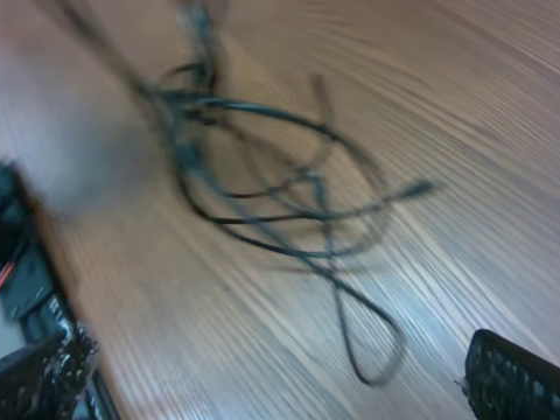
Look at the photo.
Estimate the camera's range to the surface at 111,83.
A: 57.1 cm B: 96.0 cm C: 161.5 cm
A: 57.1 cm
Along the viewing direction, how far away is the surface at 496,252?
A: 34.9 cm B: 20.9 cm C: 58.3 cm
A: 34.9 cm
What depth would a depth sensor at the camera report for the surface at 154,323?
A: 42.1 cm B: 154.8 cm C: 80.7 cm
A: 42.1 cm
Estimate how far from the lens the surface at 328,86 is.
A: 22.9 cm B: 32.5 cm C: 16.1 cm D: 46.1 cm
D: 46.1 cm
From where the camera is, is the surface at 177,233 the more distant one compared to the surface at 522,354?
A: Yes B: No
A: Yes
